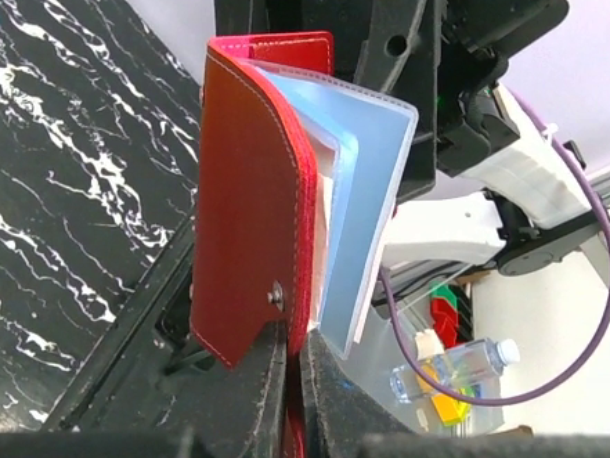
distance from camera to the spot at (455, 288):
339 centimeters
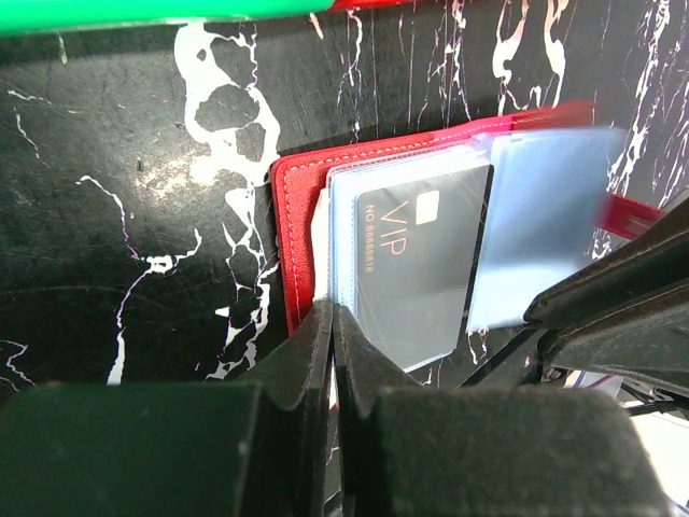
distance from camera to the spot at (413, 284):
16 centimeters
